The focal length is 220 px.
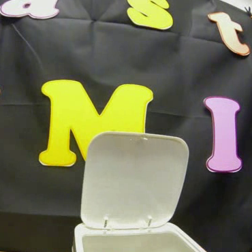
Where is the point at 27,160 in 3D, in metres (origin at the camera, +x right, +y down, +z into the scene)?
(-0.288, 0.111, 0.586)

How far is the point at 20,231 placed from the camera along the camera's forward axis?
0.55 m

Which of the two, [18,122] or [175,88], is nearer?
[18,122]

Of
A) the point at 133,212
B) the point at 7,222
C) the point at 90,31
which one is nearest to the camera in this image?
the point at 133,212

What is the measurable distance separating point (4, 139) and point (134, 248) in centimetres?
49.0

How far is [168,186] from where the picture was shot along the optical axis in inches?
15.96

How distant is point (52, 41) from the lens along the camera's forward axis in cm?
64.5

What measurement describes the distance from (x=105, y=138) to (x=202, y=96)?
54.8 cm

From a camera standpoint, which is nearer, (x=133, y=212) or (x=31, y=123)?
(x=133, y=212)

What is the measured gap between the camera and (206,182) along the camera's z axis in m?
0.72

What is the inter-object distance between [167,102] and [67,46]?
0.38m

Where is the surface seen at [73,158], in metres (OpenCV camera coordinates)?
(-0.159, 0.113, 0.636)

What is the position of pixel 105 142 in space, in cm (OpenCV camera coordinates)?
(-3.1, 3.0, 34.1)

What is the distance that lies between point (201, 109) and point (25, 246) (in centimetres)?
80.3

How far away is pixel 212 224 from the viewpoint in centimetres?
73.0

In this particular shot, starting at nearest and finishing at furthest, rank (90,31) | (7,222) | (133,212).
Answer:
(133,212)
(7,222)
(90,31)

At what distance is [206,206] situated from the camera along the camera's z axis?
28.41 inches

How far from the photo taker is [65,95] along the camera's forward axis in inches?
25.24

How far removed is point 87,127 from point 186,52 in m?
0.51

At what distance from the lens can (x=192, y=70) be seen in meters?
0.77

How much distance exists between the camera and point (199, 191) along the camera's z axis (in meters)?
0.71

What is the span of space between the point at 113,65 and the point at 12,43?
0.34 metres

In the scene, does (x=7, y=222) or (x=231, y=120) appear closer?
(x=7, y=222)
